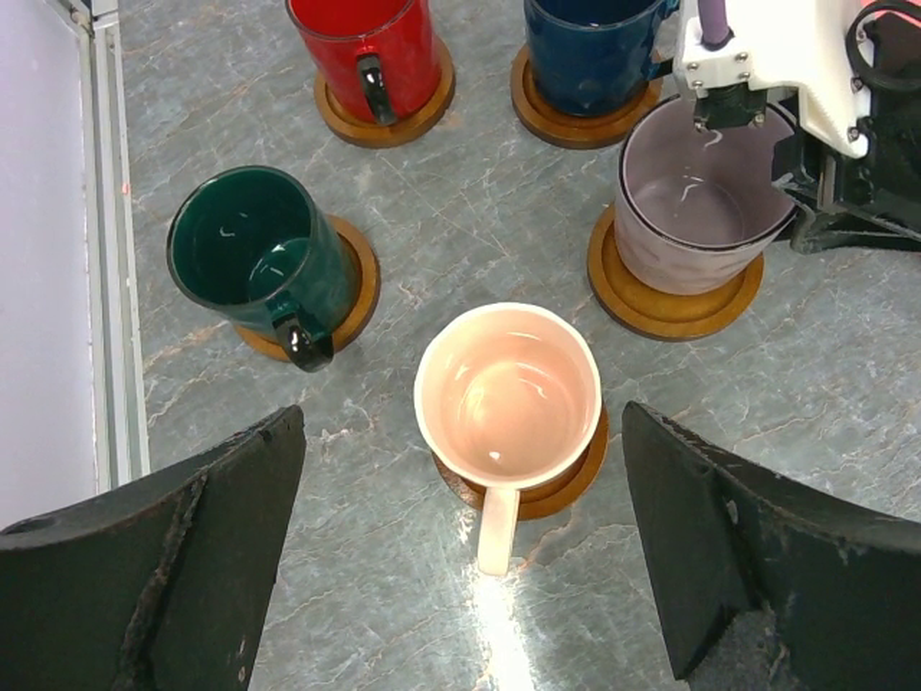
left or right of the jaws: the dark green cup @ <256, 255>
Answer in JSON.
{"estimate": "left"}
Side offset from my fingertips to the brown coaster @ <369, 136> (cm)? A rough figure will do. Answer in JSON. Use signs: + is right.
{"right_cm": -7}
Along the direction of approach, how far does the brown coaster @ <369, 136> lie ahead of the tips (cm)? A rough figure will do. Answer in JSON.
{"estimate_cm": 31}
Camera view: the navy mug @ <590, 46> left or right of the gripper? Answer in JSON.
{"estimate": "right"}
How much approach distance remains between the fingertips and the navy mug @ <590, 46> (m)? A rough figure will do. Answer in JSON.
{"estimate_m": 0.27}
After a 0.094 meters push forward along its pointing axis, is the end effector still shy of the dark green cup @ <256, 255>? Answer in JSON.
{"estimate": true}
